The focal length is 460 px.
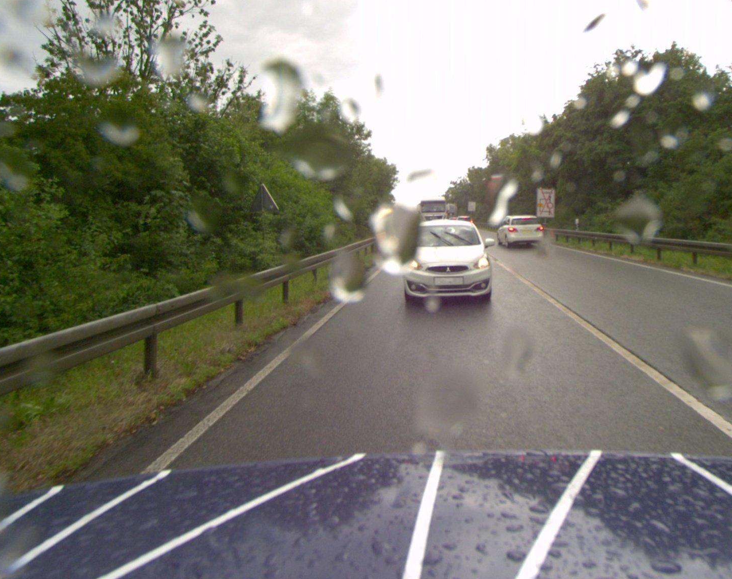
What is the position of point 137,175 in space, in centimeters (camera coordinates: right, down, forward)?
(-442, -233, 980)

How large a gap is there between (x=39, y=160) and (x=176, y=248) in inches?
109

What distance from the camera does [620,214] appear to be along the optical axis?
22402 mm

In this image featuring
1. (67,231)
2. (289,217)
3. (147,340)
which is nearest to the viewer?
(147,340)

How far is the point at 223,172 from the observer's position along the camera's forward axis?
12.5m

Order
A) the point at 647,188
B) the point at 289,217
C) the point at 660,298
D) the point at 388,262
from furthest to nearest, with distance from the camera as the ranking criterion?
the point at 647,188 > the point at 388,262 > the point at 289,217 > the point at 660,298

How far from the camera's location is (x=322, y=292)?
34.5ft

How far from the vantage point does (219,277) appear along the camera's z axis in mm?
11802

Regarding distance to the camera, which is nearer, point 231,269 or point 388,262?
point 231,269

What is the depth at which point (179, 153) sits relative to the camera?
10.6 metres

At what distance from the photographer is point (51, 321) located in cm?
613

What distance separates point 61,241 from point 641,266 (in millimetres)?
13949

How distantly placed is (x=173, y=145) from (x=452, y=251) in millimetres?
6968

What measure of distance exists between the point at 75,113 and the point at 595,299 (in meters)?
10.2

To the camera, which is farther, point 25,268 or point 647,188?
point 647,188

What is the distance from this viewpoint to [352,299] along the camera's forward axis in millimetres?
9835

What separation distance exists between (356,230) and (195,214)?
20.5 metres

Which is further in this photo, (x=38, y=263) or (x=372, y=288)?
(x=372, y=288)

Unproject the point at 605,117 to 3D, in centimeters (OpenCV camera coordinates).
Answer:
(1389, -981, 2363)

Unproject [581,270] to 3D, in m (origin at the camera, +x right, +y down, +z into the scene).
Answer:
(6.18, -0.49, 12.30)

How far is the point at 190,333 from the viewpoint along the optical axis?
5647mm

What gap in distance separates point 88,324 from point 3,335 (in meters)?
0.93

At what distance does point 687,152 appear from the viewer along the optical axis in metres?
16.3
